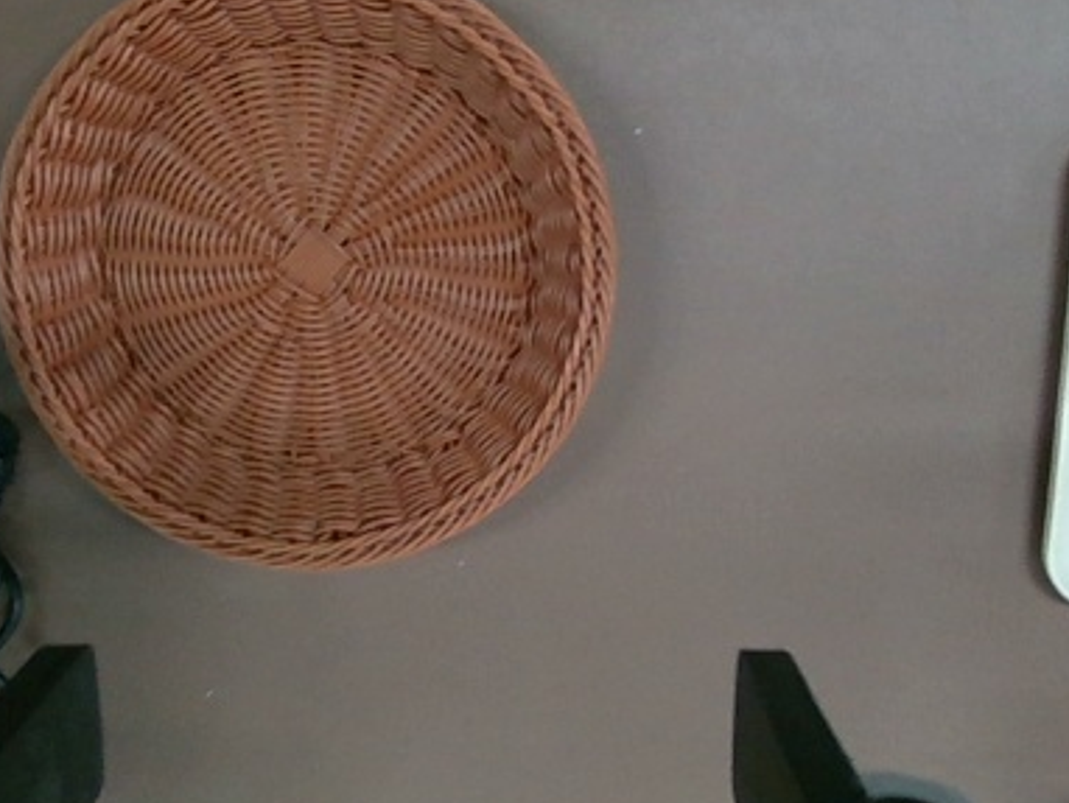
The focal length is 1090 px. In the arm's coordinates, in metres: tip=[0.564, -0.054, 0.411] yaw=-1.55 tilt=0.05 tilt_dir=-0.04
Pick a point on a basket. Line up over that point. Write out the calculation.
Basket: at (309, 236)
Spot straight below the gripper: (476, 329)
Error right in the image ≈ -0.083 m
Error up in the image ≈ 0.049 m
Image right, in the arm's axes = (cos(yaw), sin(yaw)) = (cos(-1.55), sin(-1.55)) = (0.021, -1.000)
Image up, in the arm's axes = (-sin(yaw), cos(yaw)) = (1.000, 0.021)
Move = error right * image right + error up * image up = -0.083 * (0.021, -1.000) + 0.049 * (1.000, 0.021) = (0.047, 0.084) m
Goal = tip + move = (0.564, -0.054) + (0.047, 0.084) = (0.611, 0.030) m
Length of the move = sqrt(0.047^2 + 0.084^2) = 0.096 m
Already lined up (within 0.02 m)? 0.096 >= 0.02, so no
